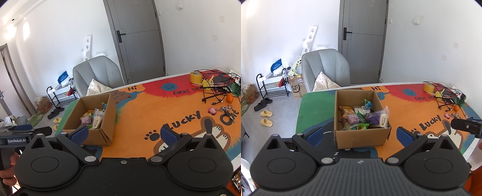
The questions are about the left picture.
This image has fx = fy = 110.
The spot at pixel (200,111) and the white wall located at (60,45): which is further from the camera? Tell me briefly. The white wall located at (60,45) is further.
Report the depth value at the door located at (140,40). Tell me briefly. That's 1.79 meters.
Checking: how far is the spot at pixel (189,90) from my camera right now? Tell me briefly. About 0.52 meters.
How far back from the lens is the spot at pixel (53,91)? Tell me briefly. That's 1.91 meters.
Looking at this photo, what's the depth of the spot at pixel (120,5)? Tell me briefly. That's 1.41 meters.
